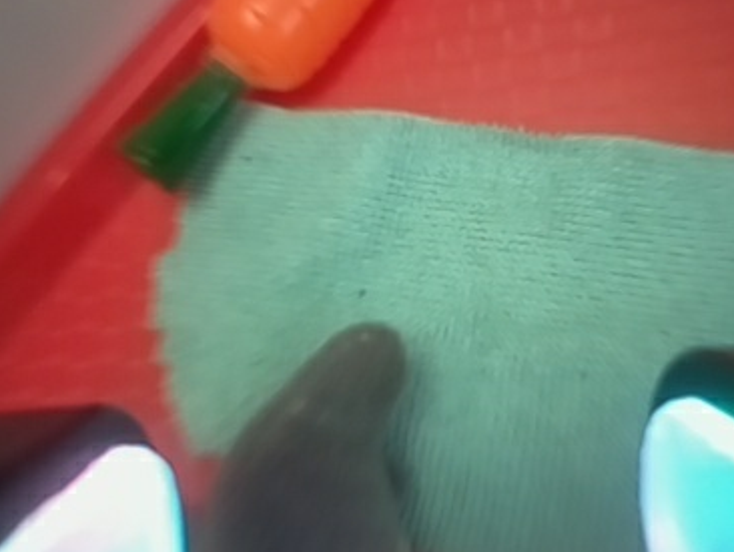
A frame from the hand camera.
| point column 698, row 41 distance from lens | 14 centimetres. |
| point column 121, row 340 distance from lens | 16 centimetres. |
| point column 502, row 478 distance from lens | 13 centimetres. |
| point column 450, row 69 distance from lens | 15 centimetres. |
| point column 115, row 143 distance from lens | 16 centimetres. |
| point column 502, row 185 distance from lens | 14 centimetres. |
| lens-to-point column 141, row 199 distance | 17 centimetres. |
